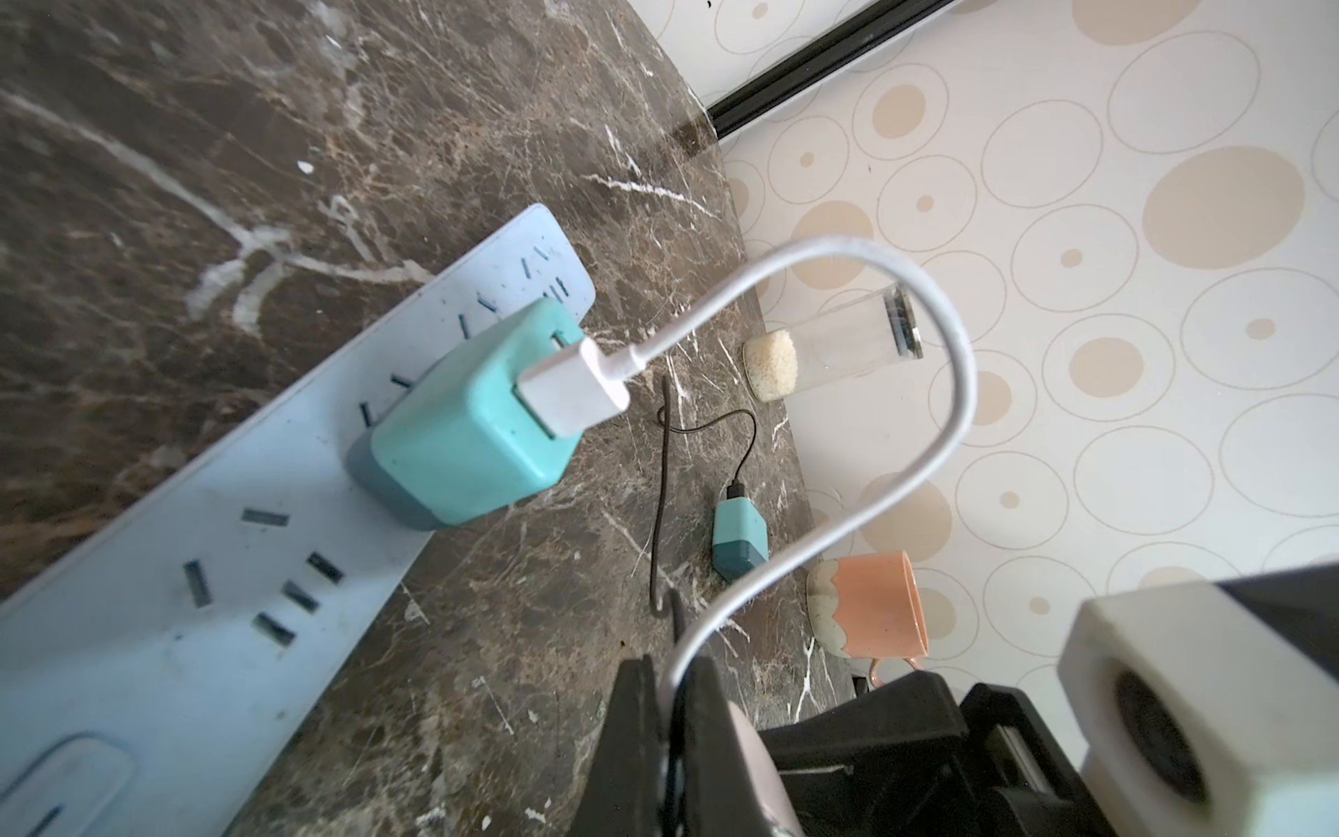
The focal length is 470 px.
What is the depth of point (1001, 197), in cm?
52.4
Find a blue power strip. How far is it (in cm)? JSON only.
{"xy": [217, 521], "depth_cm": 8.3}
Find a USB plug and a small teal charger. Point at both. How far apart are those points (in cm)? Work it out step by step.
USB plug: pixel (573, 388), depth ≈ 8.6 cm
Small teal charger: pixel (740, 542), depth ≈ 30.1 cm
Offset across the image ≈ 10.4 cm
Depth offset = 30.1 − 8.6 = 21.5 cm
Straight-line distance = √(offset across the image² + depth offset²) = √(10.4² + 21.5²) = 23.9 cm
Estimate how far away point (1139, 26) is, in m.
0.466
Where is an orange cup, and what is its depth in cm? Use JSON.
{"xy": [870, 608], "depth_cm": 42.9}
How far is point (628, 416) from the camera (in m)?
0.263
